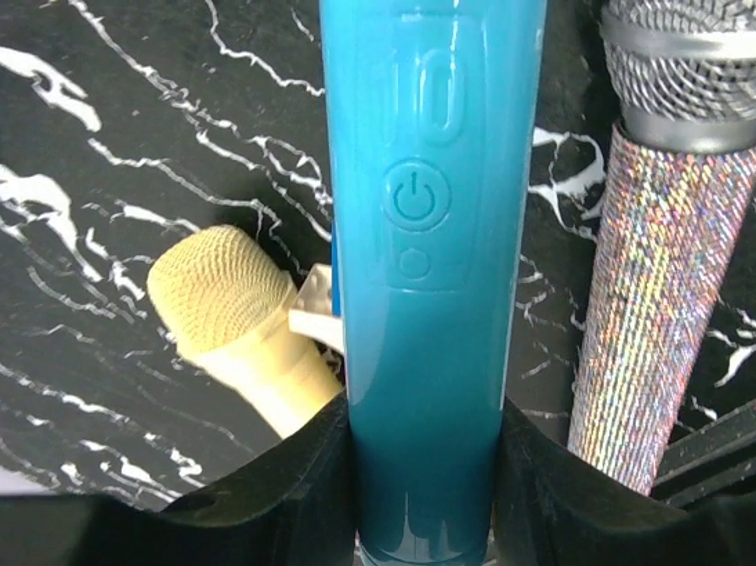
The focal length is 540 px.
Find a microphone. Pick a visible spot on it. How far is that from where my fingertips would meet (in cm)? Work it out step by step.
Where the fingertips would meet: at (425, 401), depth: about 14.9 cm
Microphone: at (223, 297), depth: about 19.0 cm
Forward = object depth - fingertip depth = 19.0 - 14.9 = 4.1 cm
Right of the fingertips: about -7.2 cm
Down from the fingertips: about -3.2 cm
Straight-line distance = sqrt(forward^2 + right^2 + down^2) = sqrt(4.1^2 + (-7.2)^2 + (-3.2)^2) = 8.9 cm
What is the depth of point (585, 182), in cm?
18.4
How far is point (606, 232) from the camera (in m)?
0.164
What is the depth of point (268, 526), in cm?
5.9
